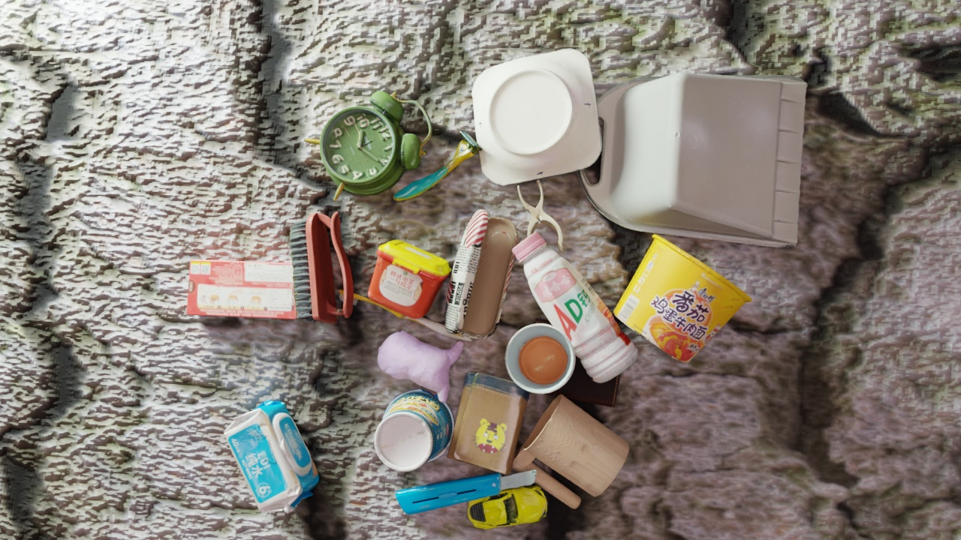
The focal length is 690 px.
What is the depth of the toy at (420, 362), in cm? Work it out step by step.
Opposite edges: (378, 349), (449, 370)
Real size ≈ 9.6 cm
Size in the image = sqrt((449 - 378)^2 + (370 - 349)^2) = 74 px
Distance from the camera = focal length * real size / size in the image = 690 * 9.6 / 74 = 89.5 cm
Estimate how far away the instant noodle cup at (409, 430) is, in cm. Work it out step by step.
Opposite edges: (413, 389), (413, 470)
Real size ≈ 10.0 cm
Size in the image = 470 - 389 = 81 px
Distance from the camera = focal length * real size / size in the image = 690 * 10.0 / 81 = 85.2 cm
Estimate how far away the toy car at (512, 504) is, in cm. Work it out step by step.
Opposite edges: (466, 515), (547, 501)
Real size ≈ 10.4 cm
Size in the image = sqrt((547 - 466)^2 + (515 - 501)^2) = 82 px
Distance from the camera = focal length * real size / size in the image = 690 * 10.4 / 82 = 87.5 cm
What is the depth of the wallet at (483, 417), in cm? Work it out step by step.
Opposite edges: (499, 377), (478, 466)
Real size ≈ 11.6 cm
Size in the image = sqrt((499 - 478)^2 + (466 - 377)^2) = 91 px
Distance from the camera = focal length * real size / size in the image = 690 * 11.6 / 91 = 88.0 cm
